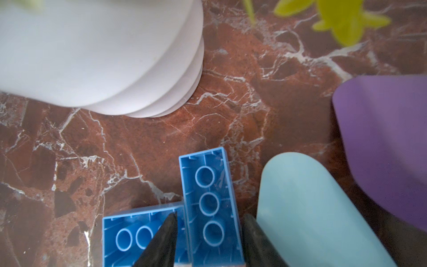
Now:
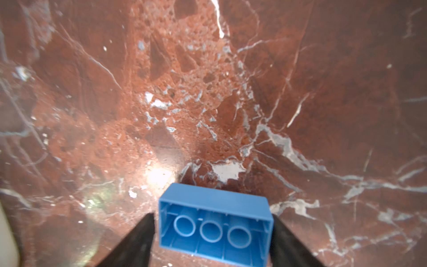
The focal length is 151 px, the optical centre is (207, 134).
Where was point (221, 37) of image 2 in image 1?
[88, 266]
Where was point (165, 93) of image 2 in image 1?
out of view
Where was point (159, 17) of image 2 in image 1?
[59, 241]
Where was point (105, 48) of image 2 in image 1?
[25, 251]
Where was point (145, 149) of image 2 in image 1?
out of view
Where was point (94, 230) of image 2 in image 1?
out of view
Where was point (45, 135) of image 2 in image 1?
out of view
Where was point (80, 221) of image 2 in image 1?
out of view
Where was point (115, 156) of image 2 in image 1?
out of view
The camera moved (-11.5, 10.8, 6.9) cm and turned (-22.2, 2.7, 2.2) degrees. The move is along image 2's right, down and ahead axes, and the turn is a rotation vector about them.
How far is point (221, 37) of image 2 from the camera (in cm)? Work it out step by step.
Same point in image 1: (88, 266)
Lens distortion: small, but non-square pixels can throw off triangulation
Estimated depth ~ 8.8 cm
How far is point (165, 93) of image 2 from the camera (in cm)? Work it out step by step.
Same point in image 1: out of view, so can't triangulate
Estimated depth ~ 10.0 cm
